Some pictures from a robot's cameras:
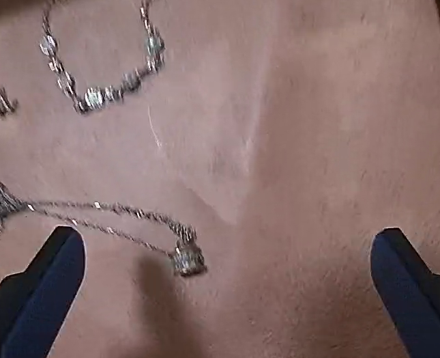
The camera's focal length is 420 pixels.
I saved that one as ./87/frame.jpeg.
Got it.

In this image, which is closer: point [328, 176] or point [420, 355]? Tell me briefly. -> Point [420, 355] is the nearer one.
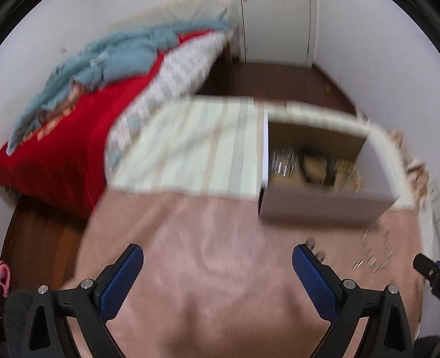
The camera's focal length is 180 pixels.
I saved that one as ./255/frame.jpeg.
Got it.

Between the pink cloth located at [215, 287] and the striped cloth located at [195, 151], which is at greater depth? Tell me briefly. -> The striped cloth is farther.
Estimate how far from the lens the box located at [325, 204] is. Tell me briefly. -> It's about 6.9 in away.
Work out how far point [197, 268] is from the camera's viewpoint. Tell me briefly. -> Its depth is about 7.6 in.
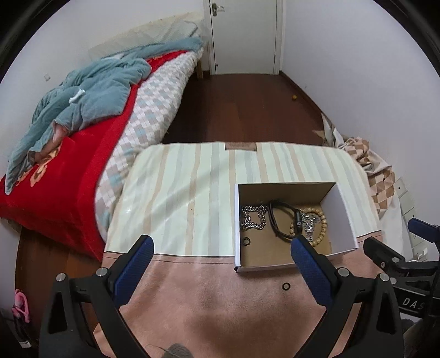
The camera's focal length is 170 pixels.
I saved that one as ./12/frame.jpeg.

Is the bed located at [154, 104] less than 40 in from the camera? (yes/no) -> yes
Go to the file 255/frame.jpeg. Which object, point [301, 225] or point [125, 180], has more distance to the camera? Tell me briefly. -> Point [125, 180], I'd say.
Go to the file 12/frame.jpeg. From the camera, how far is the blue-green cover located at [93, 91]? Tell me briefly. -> About 17.9 in from the camera.
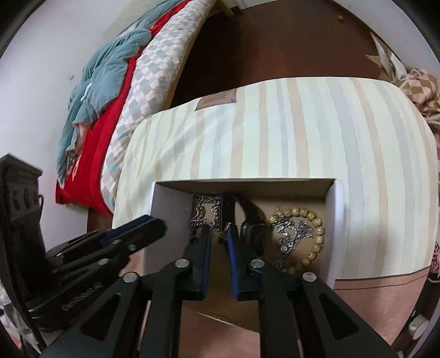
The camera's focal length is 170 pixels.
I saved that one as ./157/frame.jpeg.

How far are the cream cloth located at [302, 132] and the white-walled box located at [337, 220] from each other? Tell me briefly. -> Estimated: 5.0 in.
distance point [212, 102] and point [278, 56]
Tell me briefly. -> Straight line: 34.5 in.
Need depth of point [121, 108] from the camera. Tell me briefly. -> Estimated at 16.7 in.
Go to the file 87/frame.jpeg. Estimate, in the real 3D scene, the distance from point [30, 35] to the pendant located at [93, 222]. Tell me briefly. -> About 3.7 in.
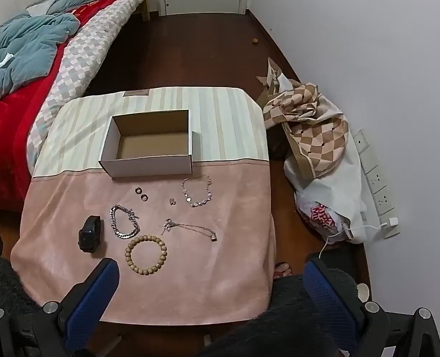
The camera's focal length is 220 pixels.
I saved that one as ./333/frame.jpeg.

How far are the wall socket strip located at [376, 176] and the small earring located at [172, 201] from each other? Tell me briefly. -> Roughly 30.0 in in a straight line.
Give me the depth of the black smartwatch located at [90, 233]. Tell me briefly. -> Close to 13.0 in.
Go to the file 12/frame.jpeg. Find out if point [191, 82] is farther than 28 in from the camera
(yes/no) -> yes
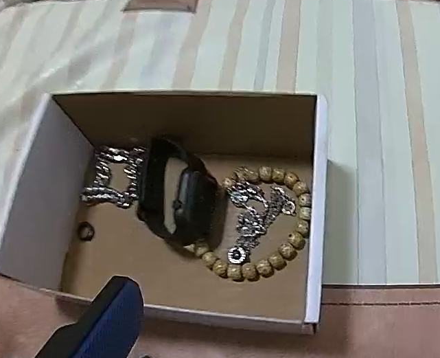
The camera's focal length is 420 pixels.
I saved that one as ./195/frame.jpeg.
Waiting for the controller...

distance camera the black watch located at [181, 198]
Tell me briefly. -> Around 9.6 in.
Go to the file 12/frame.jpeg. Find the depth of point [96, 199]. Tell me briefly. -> Depth: 11.4 in.
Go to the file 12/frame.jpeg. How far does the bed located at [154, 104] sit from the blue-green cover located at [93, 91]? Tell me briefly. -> roughly 11.7 in
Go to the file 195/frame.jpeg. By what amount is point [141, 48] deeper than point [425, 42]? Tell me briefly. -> Roughly 2.3 in farther from the camera.
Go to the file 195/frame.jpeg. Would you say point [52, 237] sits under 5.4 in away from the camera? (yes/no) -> no
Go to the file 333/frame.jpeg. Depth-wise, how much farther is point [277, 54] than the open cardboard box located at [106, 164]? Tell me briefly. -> Point [277, 54] is farther by 43.7 in.
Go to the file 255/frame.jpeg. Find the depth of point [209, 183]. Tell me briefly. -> It's 10.4 in away.
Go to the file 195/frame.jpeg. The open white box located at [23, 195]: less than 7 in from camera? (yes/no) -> no
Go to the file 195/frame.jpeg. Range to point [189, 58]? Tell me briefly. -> 13.5 in or so.
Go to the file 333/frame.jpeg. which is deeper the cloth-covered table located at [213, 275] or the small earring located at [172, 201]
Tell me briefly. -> the small earring
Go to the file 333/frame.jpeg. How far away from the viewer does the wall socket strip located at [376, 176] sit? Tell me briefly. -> It's about 27.4 in away.
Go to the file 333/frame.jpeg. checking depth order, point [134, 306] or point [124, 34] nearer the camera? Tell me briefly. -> Point [134, 306] is closest.
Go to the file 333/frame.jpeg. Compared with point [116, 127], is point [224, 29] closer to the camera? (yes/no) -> no
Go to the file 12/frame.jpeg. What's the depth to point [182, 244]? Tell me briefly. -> About 10.6 in.
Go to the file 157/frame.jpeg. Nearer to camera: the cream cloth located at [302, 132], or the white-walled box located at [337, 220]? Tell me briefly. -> The white-walled box is closest.
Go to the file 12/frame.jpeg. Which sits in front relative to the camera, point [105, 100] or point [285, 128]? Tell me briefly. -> That would be point [105, 100].
